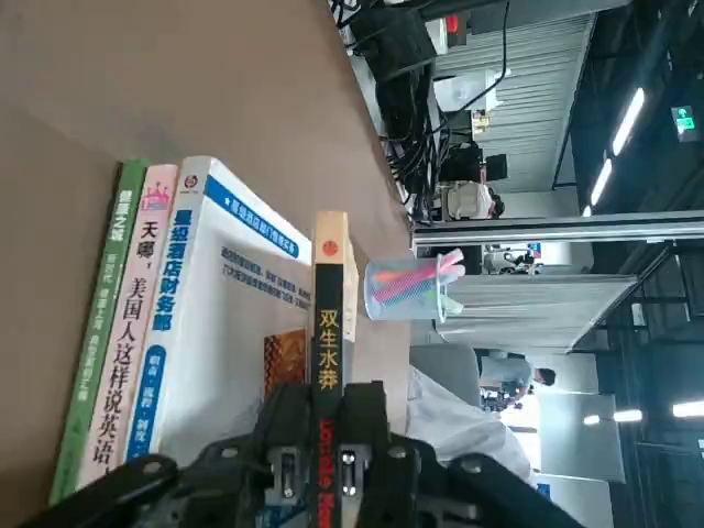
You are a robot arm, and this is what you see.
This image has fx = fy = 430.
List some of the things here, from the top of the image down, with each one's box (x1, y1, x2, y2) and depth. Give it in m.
- white book: [125, 156, 311, 465], 0.195 m
- green book: [50, 160, 148, 505], 0.183 m
- pink book: [78, 165, 178, 488], 0.153 m
- clear plastic container: [364, 255, 447, 322], 0.538 m
- gray office chair: [410, 343, 481, 407], 1.378 m

